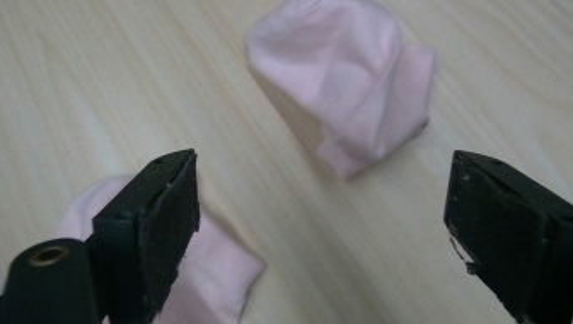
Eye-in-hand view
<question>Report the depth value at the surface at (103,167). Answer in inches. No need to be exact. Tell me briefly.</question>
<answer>The z-distance from the camera to the surface at (103,167) is 7 inches.</answer>
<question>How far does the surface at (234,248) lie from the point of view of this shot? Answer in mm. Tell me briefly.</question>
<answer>The surface at (234,248) is at a depth of 156 millimetres.</answer>
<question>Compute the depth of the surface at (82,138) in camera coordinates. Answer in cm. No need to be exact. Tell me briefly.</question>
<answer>Seen from the camera, the surface at (82,138) lies at a depth of 18 centimetres.</answer>
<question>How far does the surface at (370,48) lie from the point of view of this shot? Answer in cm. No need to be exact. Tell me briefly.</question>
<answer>Along the camera's viewing axis, the surface at (370,48) is 15 centimetres out.</answer>
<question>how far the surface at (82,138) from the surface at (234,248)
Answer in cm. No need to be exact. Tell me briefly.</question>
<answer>From the surface at (82,138) to the surface at (234,248) it is 10 centimetres.</answer>
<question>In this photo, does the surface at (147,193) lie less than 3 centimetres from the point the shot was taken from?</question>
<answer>No</answer>
